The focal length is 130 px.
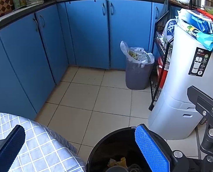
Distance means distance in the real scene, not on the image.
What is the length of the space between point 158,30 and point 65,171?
111.8cm

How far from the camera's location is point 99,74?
141.6cm

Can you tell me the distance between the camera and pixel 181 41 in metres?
0.49

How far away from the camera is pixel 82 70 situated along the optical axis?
57.49 inches

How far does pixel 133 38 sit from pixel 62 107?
2.883 feet

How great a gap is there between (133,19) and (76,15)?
1.642 feet

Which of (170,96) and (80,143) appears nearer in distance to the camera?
(170,96)

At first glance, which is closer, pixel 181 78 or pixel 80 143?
pixel 181 78

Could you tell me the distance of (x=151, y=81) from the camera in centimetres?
113.2

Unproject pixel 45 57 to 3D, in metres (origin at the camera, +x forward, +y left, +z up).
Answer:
(0.990, 0.483, 0.236)

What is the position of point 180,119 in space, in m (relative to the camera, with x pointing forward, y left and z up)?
(0.720, -0.466, -0.197)

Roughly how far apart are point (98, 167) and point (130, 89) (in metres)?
0.90

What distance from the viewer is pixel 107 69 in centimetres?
143.2

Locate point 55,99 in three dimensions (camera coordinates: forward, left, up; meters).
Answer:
(1.128, 0.444, -0.123)

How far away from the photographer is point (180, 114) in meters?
0.69

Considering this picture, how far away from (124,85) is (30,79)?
0.84 metres

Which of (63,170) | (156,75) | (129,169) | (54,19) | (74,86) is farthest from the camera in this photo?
(74,86)

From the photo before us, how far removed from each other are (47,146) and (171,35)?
2.478 ft

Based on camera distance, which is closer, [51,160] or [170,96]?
[51,160]

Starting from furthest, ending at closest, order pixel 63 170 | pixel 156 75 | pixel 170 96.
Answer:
pixel 156 75 > pixel 170 96 > pixel 63 170

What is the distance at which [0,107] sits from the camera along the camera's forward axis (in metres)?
0.56

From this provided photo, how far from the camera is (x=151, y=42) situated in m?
1.16

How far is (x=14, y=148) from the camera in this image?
0.232 feet
